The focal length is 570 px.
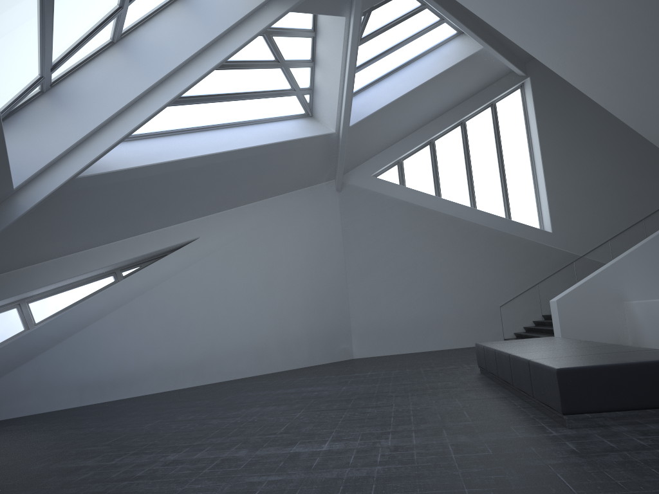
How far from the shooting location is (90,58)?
34.3 ft

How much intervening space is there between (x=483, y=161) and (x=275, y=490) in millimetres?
18511

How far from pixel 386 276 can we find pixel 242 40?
979cm

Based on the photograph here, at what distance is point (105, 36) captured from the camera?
10.3 metres

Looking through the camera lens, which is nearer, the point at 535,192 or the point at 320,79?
the point at 320,79

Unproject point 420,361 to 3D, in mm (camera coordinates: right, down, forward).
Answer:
(2379, 3001, 14907)

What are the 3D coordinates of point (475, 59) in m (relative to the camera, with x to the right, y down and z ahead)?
(4.89, -6.29, 19.13)

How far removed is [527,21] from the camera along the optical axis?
12219 mm

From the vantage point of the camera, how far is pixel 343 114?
16.7 meters

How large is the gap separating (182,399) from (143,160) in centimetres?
512

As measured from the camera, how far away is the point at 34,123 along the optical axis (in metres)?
10.1

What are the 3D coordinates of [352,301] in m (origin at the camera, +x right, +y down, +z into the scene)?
(0.78, 1.80, 18.85)

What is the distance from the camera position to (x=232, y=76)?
14203 mm

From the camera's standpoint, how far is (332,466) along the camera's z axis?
4788mm

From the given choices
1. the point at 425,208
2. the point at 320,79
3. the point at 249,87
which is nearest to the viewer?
the point at 249,87

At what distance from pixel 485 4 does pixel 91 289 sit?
35.6ft

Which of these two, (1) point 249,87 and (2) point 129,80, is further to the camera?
(1) point 249,87

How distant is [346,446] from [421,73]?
1543 cm

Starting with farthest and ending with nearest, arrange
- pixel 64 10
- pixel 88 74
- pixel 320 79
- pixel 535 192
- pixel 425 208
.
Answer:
pixel 535 192
pixel 425 208
pixel 320 79
pixel 88 74
pixel 64 10

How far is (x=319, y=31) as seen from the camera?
609 inches

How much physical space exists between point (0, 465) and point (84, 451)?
32.3 inches

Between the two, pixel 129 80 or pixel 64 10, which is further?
pixel 129 80

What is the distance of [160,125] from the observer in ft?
43.8
